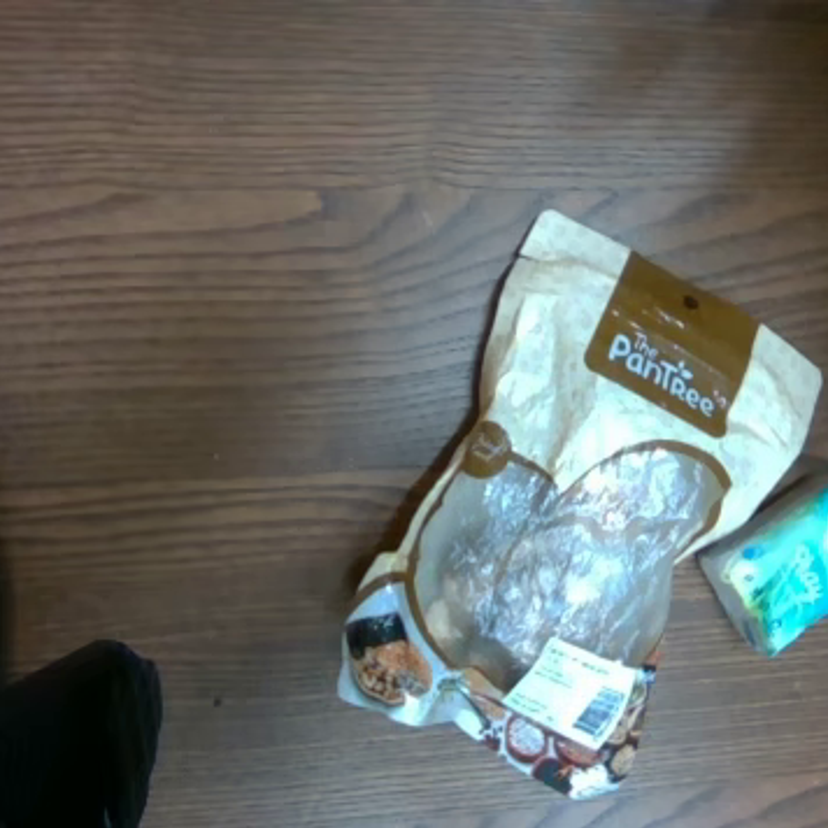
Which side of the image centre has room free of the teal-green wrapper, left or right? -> Left.
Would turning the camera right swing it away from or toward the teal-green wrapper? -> Toward.
